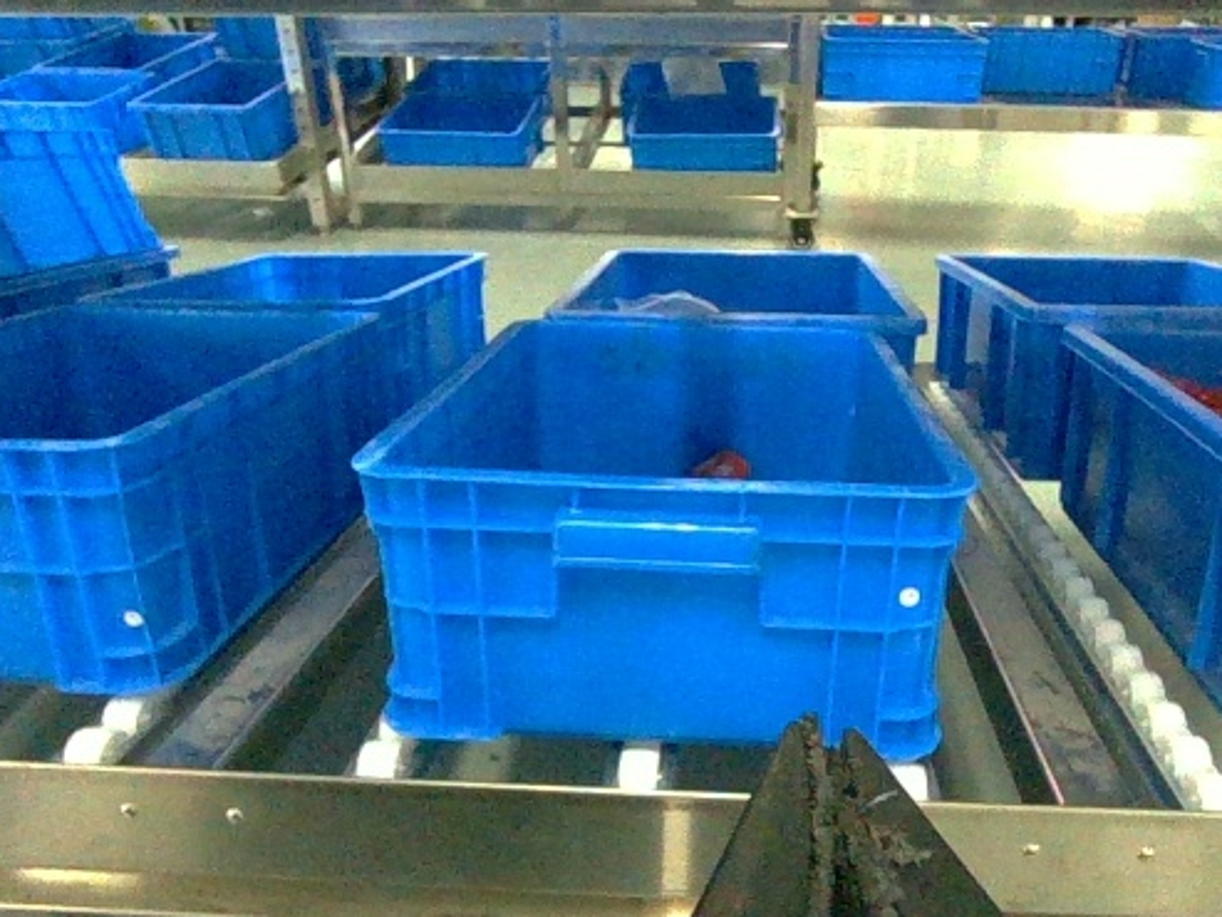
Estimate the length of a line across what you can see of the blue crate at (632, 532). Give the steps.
Actual size ≈ 29.9 cm
Edges: (373, 522), (952, 546)
Size in pixels = √((952 − 373)² + (546 − 522)²) = 579 px
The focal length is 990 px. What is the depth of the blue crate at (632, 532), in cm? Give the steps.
Distance from the camera = focal length × actual size / size in pixels = 990 × 29.9 / 579 = 51.1 cm
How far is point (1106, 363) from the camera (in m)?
0.782
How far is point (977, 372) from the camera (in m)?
1.157
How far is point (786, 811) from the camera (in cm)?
8.5
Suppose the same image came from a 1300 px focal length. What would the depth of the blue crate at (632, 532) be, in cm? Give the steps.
Distance from the camera = focal length × actual size / size in pixels = 1300 × 29.9 / 579 = 67.1 cm
